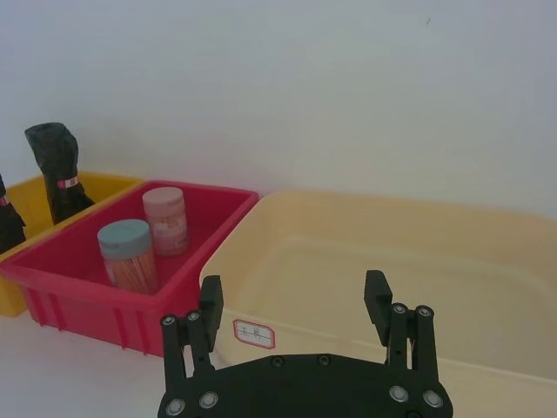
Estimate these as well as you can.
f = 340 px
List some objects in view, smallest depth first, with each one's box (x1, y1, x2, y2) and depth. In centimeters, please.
- red plastic bin: [0, 181, 258, 355]; 29.1 cm
- jar with blue lid: [97, 219, 158, 294]; 32.8 cm
- black folded umbrella: [0, 175, 25, 253]; 37.7 cm
- jar with pink lid: [143, 187, 187, 256]; 41.0 cm
- beige plastic bin: [201, 191, 557, 418]; 41.3 cm
- black folded umbrella: [25, 123, 94, 224]; 41.6 cm
- yellow plastic bin: [0, 172, 142, 317]; 49.9 cm

